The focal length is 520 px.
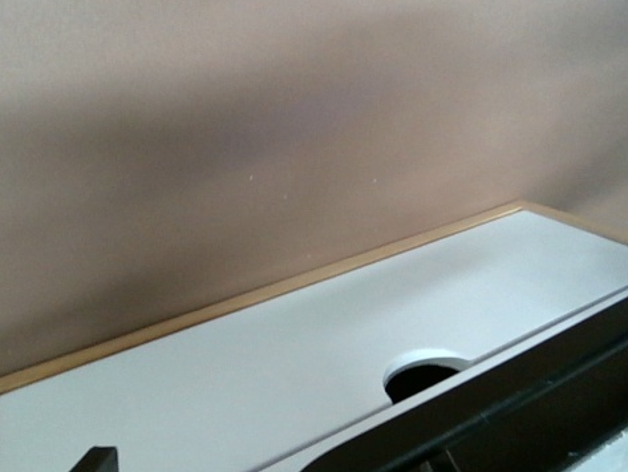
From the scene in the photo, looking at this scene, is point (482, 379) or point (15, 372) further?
point (15, 372)

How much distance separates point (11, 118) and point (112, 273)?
8.0 centimetres

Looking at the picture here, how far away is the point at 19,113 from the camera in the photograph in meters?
0.201

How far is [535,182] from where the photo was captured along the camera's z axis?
388 mm

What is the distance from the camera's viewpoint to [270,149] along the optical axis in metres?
0.262

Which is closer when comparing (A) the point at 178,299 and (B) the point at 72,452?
(B) the point at 72,452

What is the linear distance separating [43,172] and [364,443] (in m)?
0.168

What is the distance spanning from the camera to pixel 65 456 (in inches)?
8.18

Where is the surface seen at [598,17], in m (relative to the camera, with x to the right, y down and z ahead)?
(0.184, -0.140, 0.342)

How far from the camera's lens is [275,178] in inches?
10.60

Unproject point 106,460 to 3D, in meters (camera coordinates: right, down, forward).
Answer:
(-0.057, 0.062, 0.138)

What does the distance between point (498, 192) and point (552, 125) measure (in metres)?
0.060

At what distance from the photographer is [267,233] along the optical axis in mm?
280

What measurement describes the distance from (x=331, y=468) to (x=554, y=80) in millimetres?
306

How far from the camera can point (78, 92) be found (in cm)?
20.9

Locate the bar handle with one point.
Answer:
(499, 420)

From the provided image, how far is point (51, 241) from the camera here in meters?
0.224

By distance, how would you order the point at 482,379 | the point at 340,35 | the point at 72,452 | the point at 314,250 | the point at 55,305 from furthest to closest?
the point at 314,250
the point at 340,35
the point at 55,305
the point at 72,452
the point at 482,379
